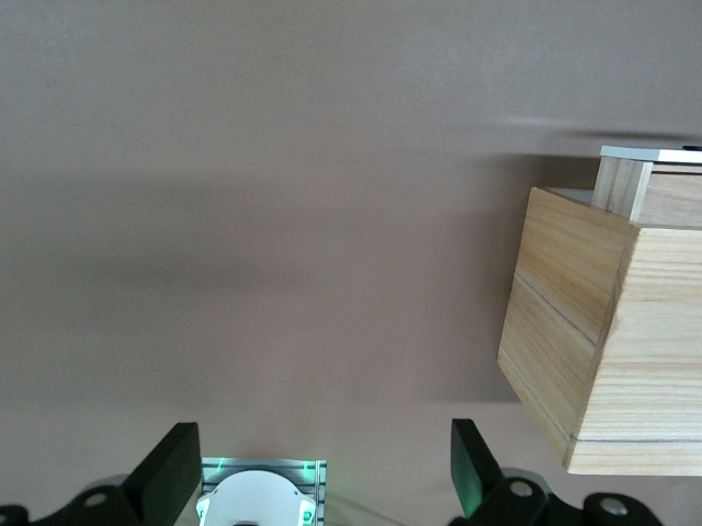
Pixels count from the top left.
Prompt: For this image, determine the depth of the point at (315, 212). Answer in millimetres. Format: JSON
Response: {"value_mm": 526}

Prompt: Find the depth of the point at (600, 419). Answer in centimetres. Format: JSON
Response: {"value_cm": 38.7}

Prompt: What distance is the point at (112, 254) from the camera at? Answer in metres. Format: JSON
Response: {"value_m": 0.533}

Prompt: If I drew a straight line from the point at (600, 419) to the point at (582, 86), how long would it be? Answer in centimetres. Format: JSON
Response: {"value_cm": 36.8}

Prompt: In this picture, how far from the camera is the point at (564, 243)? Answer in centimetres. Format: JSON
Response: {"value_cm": 44.4}

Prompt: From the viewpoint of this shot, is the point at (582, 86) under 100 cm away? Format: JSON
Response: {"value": true}

